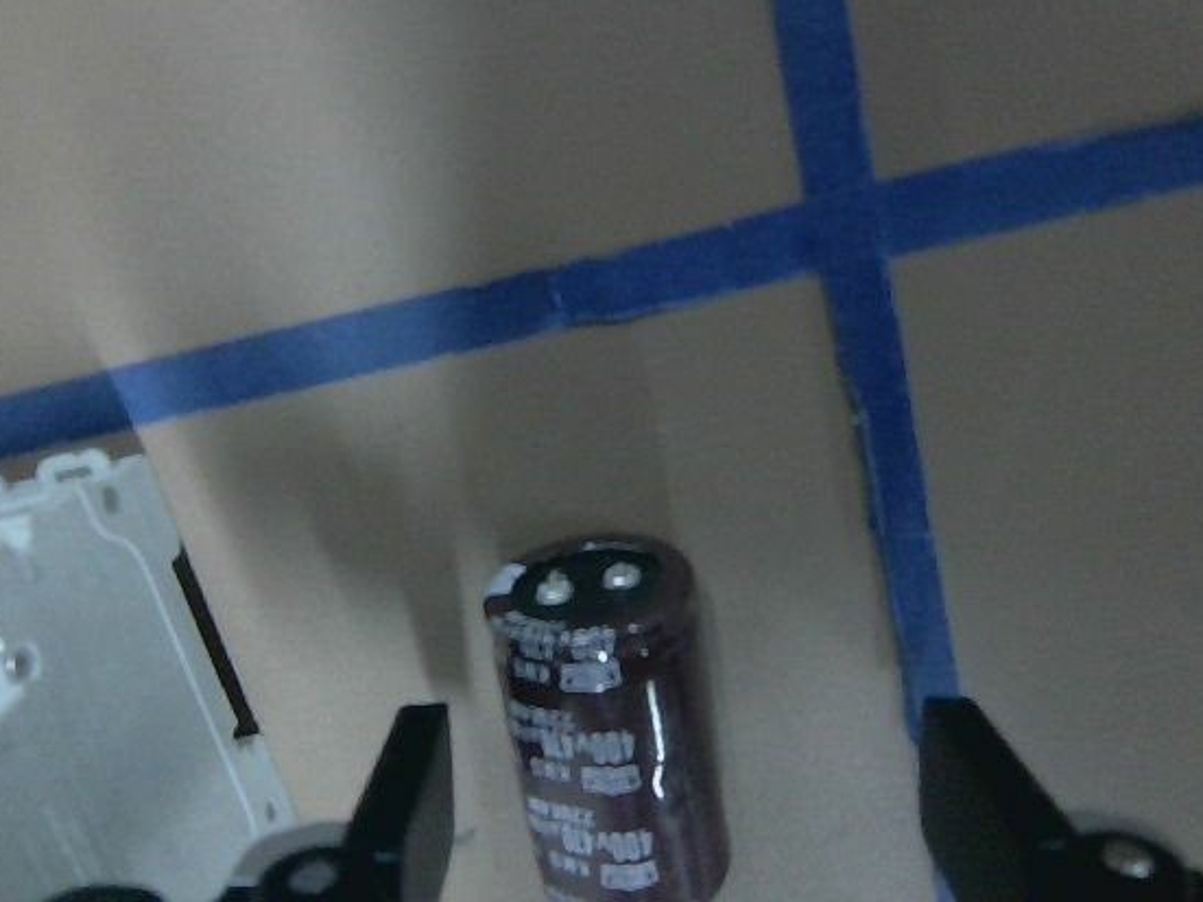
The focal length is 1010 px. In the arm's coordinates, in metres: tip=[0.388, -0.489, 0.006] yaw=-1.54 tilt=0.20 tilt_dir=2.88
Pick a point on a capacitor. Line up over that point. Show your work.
Capacitor: at (610, 717)
Where the gripper would land: (680, 744)
Error right in the picture ~ -0.010 m
Error up in the picture ~ 0.021 m
Picture right, in the arm's axes = (cos(yaw), sin(yaw)) = (cos(-1.54), sin(-1.54)) = (0.031, -1.000)
Picture up, in the arm's axes = (-sin(yaw), cos(yaw)) = (1.000, 0.031)
Move = error right * picture right + error up * picture up = -0.010 * (0.031, -1.000) + 0.021 * (1.000, 0.031) = (0.021, 0.011) m
Target = tip + move = (0.388, -0.489) + (0.021, 0.011) = (0.409, -0.478) m
Length of the move = sqrt(0.021**2 + 0.011**2) = 0.024 m
Lined up already (within 0.02 m)? 0.024 >= 0.02, so no
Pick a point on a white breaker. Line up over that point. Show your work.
White breaker: at (27, 706)
Where the gripper would land: (680, 744)
Error right in the picture ~ -0.079 m
Error up in the picture ~ 0.030 m
Picture right, in the arm's axes = (cos(yaw), sin(yaw)) = (cos(-1.54), sin(-1.54)) = (0.031, -1.000)
Picture up, in the arm's axes = (-sin(yaw), cos(yaw)) = (1.000, 0.031)
Move = error right * picture right + error up * picture up = -0.079 * (0.031, -1.000) + 0.030 * (1.000, 0.031) = (0.028, 0.080) m
Target = tip + move = (0.388, -0.489) + (0.028, 0.080) = (0.416, -0.409) m
Length of the move = sqrt(0.028**2 + 0.080**2) = 0.085 m
Lined up already (within 0.02 m)? 0.085 >= 0.02, so no
